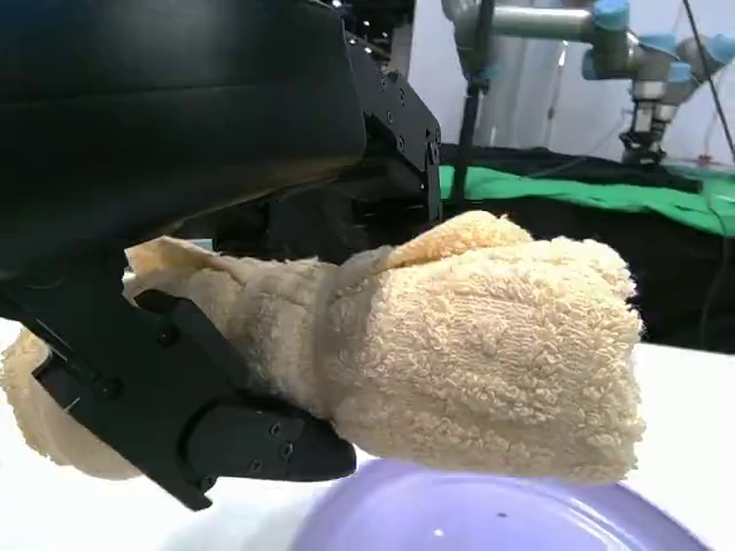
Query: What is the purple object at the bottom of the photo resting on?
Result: The purple object is resting on a white surface.
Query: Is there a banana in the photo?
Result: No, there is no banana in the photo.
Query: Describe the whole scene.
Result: A black gripper is holding a beige, fluffy towel above a white surface with a round purple plate on it. In the background there are black and green cloths, and a pale robot arm with blue caps stands at the top right.
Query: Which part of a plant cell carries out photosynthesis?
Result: The chloroplast carries out photosynthesis in a plant cell.
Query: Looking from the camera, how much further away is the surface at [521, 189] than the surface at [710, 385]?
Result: 15.1 in
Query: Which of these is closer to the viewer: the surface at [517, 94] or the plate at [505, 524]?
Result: the plate at [505, 524]
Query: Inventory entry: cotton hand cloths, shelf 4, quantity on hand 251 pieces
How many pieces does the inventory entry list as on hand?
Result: The inventory entry lists 251 pieces on hand.
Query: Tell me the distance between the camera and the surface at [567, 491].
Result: 9.7 in
